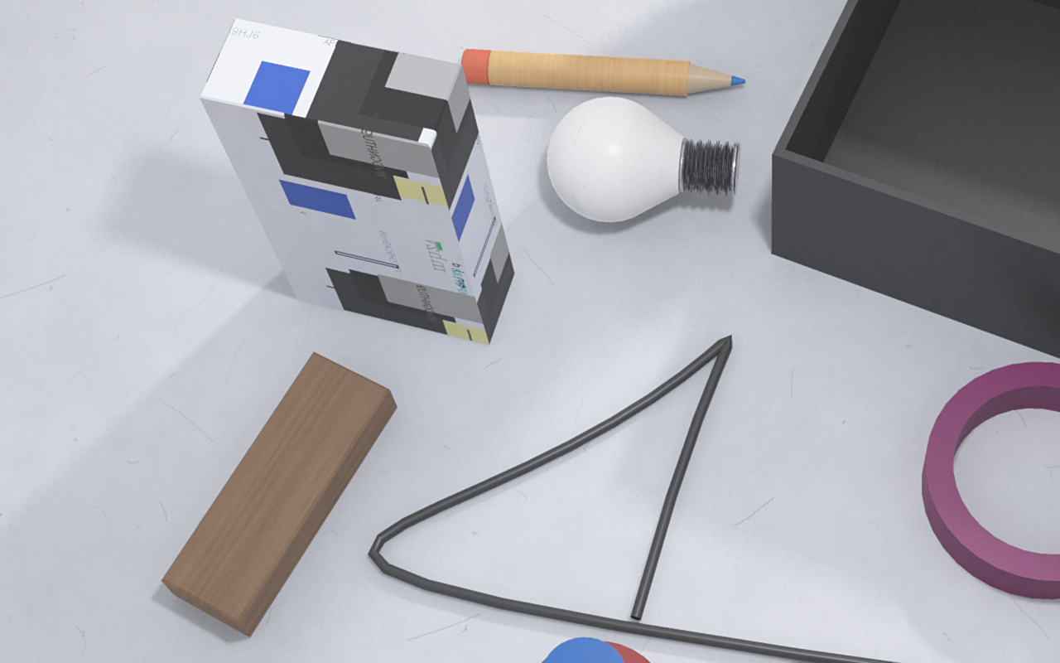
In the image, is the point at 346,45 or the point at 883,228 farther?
the point at 883,228

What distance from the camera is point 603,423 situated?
0.835m

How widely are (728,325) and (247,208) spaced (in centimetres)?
24.3

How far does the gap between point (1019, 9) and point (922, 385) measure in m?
0.207

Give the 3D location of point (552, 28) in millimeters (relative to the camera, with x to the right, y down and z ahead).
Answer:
(11, -153, 939)

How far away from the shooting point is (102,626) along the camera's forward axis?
0.824 meters

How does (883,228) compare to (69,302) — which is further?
(69,302)

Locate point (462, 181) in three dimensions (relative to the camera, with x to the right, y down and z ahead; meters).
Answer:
(-0.028, -0.061, 0.761)

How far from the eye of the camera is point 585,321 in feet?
2.834

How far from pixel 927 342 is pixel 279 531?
30.1 cm

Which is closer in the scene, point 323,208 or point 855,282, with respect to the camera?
point 323,208

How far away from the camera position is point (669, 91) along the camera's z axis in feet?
2.965

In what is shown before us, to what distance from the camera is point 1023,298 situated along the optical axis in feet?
2.619

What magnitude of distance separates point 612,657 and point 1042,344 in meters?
0.298

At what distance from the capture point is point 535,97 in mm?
922

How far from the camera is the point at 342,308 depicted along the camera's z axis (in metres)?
0.879

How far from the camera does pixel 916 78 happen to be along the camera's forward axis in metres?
0.898
